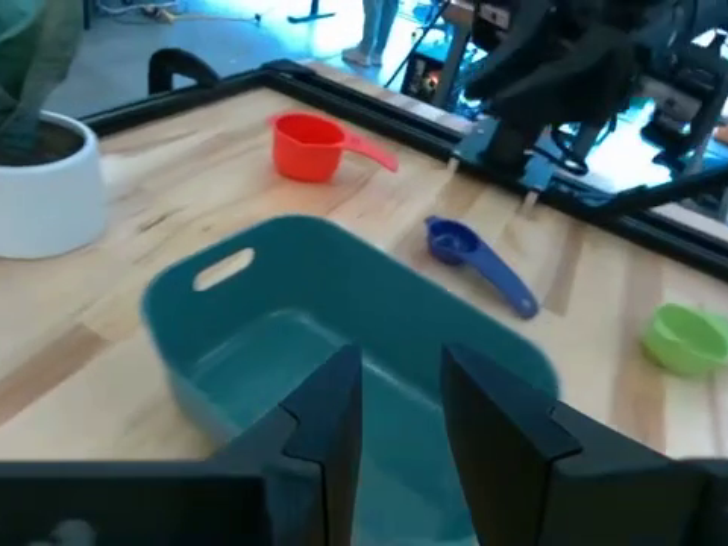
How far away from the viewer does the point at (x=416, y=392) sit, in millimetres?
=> 347 mm from the camera.
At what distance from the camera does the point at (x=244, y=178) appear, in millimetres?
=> Roughly 591 mm.
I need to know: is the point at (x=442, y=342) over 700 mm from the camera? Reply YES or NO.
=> NO
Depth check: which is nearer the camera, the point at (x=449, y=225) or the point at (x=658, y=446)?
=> Pretty sure it's the point at (x=658, y=446).
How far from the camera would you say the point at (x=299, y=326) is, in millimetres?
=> Around 376 mm.
